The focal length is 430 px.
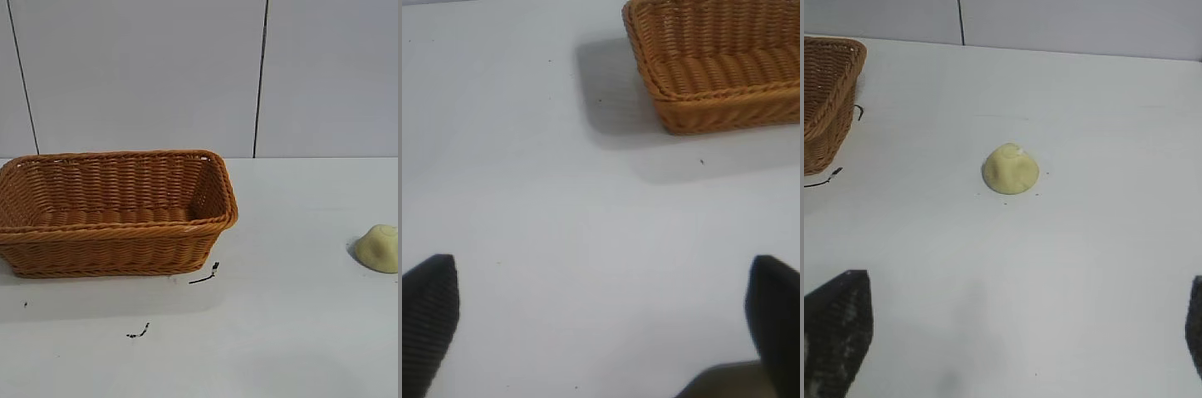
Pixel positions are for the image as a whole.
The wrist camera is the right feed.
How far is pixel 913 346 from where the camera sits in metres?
0.36

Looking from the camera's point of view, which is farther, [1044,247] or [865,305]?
[1044,247]

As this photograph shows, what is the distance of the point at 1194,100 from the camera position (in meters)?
0.59

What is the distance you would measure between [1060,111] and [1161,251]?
247 millimetres

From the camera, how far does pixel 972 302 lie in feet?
1.28

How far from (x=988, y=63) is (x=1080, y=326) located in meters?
0.45

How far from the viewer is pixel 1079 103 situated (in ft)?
1.95

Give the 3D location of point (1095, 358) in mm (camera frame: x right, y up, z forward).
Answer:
(75, -128, 350)

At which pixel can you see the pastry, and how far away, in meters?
[1009, 168], 0.461 meters

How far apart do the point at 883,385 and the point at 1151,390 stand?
0.668 ft

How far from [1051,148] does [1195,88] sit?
25.3 centimetres

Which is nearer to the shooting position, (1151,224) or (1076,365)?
(1076,365)

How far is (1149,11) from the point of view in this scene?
2.044ft

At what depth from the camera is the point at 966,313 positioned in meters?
0.38

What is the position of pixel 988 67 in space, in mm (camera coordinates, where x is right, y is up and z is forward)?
(-21, 200, 665)

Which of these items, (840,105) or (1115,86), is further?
(1115,86)

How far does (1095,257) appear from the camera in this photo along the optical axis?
0.42 metres

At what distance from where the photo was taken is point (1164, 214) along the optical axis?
45.1 centimetres
